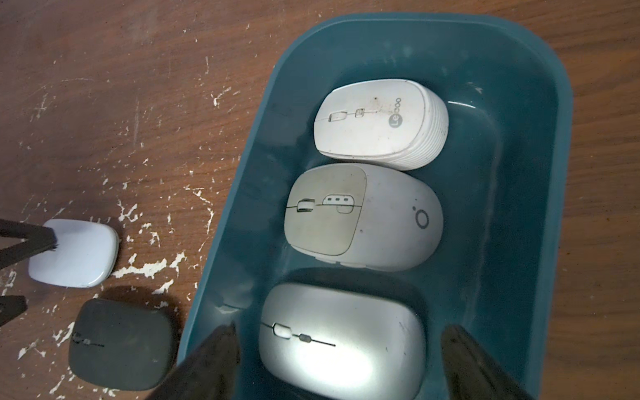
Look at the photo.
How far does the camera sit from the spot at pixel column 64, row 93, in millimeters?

approximately 376 mm

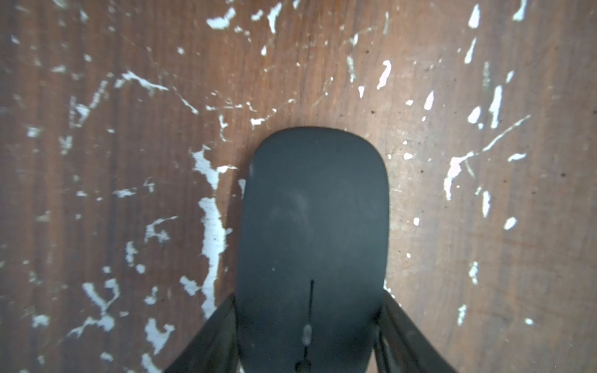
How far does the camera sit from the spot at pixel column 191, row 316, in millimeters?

approximately 102 mm

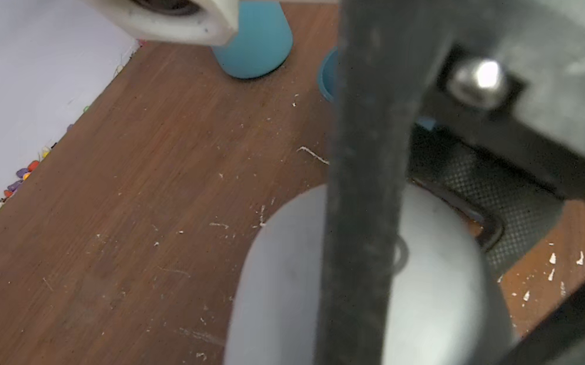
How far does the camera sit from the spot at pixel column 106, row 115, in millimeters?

approximately 562 mm

